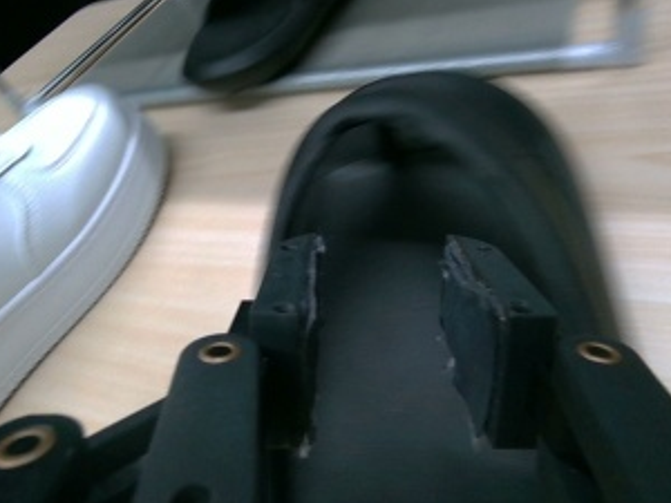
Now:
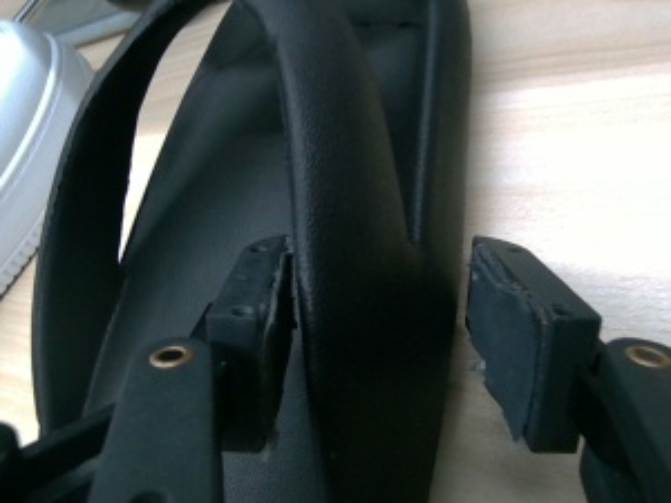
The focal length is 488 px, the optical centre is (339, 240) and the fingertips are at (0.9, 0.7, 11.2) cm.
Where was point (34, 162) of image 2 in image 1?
[112, 216]
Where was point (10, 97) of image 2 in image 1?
[99, 157]
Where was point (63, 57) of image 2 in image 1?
[144, 126]
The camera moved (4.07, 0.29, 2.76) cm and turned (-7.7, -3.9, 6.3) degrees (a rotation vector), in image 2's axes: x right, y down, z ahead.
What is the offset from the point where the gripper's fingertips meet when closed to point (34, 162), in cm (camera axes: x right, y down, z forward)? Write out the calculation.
In image 1: (112, 216)
Lens distortion: small
With the camera's turn undone = (112, 216) rotated by (7.7, 3.9, -6.3) degrees = (144, 174)
Parallax in x = 144 - 34 = 110 px
Pixels from centre = 144 - 339 = -195 px
Depth = (focal length · move right - pixels from centre · move ahead) / parallax = (488 · 4.07 - (-195) · 2.76) / 110 = (1986.16 - (-538.2)) / 110 = 2524.36 / 110 = 22.9 cm
Right of the camera ≈ -14.4 cm
Down from the camera ≈ -3.8 cm
From the fingertips = (right, down, depth) - fingertips = (-14.4, -3.8, 22.9) - (0.9, 0.7, 11.2) = (-15.3, -4.5, 11.7) cm
Would the fingertips close on that exact spot? no
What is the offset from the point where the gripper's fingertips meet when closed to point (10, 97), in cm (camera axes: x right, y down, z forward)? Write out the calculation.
In image 1: (99, 157)
Lens distortion: small
With the camera's turn undone = (99, 157) rotated by (7.7, 3.9, -6.3) degrees = (122, 117)
Parallax in x = 122 - 10 = 112 px
Pixels from centre = 122 - 339 = -217 px
Depth = (focal length · move right - pixels from centre · move ahead) / parallax = (488 · 4.07 - (-217) · 2.76) / 112 = (1986.16 - (-598.92)) / 112 = 2585.08 / 112 = 23.1 cm
Right of the camera ≈ -15.8 cm
Down from the camera ≈ -6.9 cm
From the fingertips = (right, down, depth) - fingertips = (-15.8, -6.9, 23.1) - (0.9, 0.7, 11.2) = (-16.7, -7.6, 11.9) cm
Would the fingertips close on that exact spot? no
